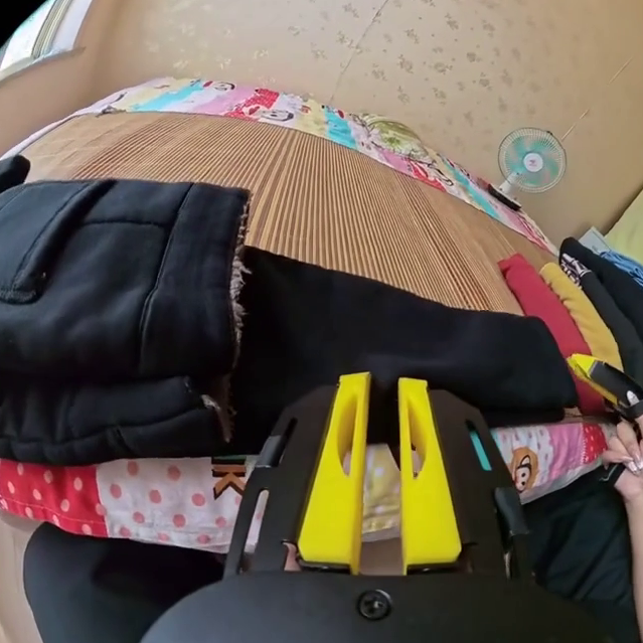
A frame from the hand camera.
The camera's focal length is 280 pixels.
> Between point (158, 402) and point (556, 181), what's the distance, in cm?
Taking depth into account, point (158, 402) and point (556, 181) are 188 cm apart.
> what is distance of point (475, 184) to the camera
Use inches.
Looking through the camera, point (475, 184) is about 52 in away.
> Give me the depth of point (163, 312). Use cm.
The distance between the lens and point (163, 312) is 15 cm.
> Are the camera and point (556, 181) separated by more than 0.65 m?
Yes.
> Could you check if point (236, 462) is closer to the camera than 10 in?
Yes.
